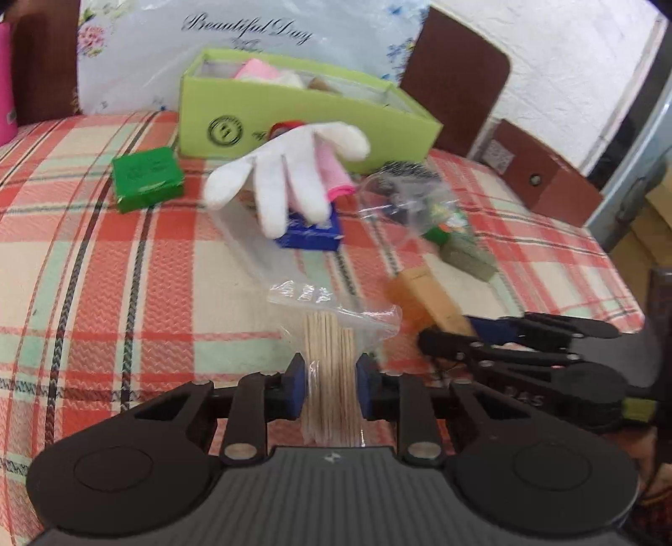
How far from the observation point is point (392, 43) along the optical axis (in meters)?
0.351

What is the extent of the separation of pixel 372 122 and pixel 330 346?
0.244 metres

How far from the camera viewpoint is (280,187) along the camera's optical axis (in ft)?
0.696

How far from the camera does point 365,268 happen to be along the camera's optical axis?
25.5 centimetres

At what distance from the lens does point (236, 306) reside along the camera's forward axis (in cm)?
19.7

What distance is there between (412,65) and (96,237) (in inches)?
18.73

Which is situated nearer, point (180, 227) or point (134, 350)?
point (134, 350)

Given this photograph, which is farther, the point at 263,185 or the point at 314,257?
the point at 314,257

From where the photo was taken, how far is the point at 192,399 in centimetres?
8.1

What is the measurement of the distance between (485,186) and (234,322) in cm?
46.7

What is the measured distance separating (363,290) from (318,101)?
18.4 cm

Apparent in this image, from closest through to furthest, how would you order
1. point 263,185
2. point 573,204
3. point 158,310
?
point 158,310
point 263,185
point 573,204

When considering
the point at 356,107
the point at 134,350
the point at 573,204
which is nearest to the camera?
the point at 134,350

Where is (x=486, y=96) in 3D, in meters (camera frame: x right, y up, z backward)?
(0.286, 0.346, -0.447)

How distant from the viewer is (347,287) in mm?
234

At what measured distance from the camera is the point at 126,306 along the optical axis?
0.170m

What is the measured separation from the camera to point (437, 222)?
308 mm

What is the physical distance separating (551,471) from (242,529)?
60 millimetres

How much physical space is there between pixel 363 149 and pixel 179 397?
202 millimetres

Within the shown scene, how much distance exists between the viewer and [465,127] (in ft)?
1.633

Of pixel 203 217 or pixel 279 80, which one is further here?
pixel 279 80

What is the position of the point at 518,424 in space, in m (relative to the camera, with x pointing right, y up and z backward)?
(0.047, -0.035, -0.062)

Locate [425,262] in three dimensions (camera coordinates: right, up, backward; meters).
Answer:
(0.089, 0.020, -0.287)
